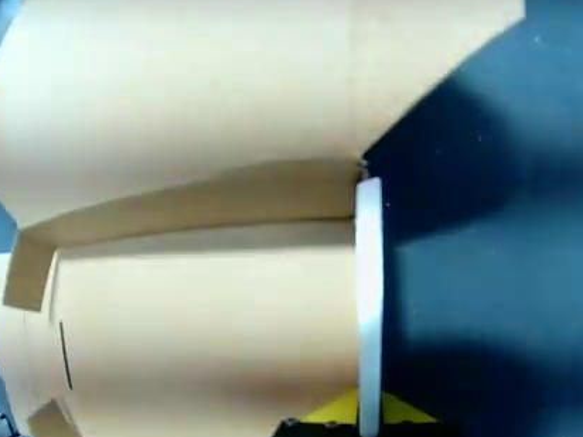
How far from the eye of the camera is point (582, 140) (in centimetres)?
8.6

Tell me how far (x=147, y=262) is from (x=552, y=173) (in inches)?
7.28

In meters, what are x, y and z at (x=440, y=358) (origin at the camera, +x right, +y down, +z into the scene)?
(0.052, 0.050, 0.087)

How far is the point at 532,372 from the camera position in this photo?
0.07 metres

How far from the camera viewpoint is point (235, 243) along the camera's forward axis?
0.384ft

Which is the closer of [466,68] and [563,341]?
[563,341]

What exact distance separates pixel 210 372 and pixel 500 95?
17.6 centimetres

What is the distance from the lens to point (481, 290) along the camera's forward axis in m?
0.09

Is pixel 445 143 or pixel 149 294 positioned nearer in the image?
pixel 445 143

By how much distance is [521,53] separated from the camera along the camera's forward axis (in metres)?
0.10

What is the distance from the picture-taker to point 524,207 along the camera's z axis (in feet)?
0.29

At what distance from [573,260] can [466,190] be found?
5.7 cm

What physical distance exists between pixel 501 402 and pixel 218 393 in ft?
0.39

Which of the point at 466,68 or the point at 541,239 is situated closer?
the point at 541,239

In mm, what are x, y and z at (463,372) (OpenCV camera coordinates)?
(61, 55, 84)

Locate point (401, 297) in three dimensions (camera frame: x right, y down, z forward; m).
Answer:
(0.038, 0.028, 0.097)

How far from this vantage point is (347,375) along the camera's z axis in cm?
9.5

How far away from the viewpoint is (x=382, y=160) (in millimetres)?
109

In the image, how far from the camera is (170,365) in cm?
11.7

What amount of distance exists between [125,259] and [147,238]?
0.063 feet

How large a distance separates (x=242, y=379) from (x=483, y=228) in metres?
0.11
